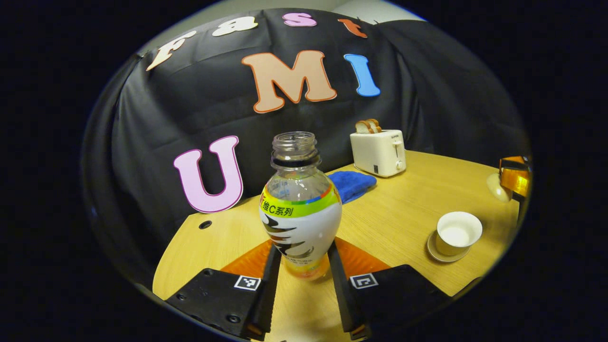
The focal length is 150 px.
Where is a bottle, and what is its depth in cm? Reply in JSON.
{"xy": [300, 202], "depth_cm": 7.6}
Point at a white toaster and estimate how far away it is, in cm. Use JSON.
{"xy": [378, 150], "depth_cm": 41.2}
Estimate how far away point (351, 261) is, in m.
0.085
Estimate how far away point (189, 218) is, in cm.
43.9
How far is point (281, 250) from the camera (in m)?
0.095
